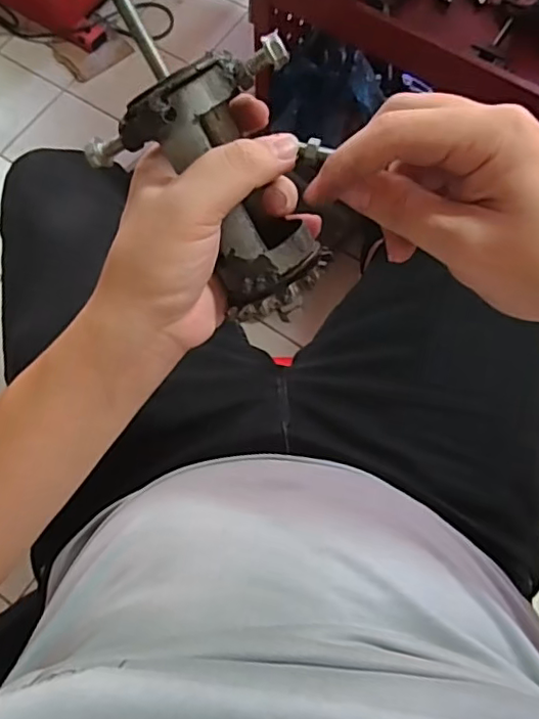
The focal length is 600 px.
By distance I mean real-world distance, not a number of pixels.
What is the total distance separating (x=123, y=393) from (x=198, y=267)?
0.074 meters

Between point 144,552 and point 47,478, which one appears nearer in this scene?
point 47,478

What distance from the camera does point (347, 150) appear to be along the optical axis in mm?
226

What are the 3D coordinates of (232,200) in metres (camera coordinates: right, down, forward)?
(-0.015, -0.064, 0.238)

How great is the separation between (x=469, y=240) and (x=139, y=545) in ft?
0.796

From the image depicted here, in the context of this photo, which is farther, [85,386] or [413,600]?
[413,600]

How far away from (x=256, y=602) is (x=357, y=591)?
0.165 feet

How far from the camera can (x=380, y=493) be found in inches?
14.71

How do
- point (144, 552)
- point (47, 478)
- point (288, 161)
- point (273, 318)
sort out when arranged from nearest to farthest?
point (288, 161), point (47, 478), point (144, 552), point (273, 318)

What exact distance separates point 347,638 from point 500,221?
7.63 inches

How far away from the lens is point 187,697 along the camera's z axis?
0.680 ft

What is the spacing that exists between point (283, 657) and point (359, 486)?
0.416 feet

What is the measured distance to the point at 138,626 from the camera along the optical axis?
29.8 cm

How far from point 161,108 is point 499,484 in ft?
1.102

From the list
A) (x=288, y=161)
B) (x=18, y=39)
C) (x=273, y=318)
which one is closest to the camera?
(x=288, y=161)

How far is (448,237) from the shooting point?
227mm

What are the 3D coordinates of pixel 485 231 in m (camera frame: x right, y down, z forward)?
(0.078, -0.047, 0.220)

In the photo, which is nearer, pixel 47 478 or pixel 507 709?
pixel 507 709

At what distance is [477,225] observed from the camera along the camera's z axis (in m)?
0.220

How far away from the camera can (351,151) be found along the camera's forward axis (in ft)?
0.738

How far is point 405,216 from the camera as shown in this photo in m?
0.237

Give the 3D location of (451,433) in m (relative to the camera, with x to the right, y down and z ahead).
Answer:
(0.129, 0.052, 0.439)

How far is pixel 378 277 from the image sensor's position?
0.528 meters
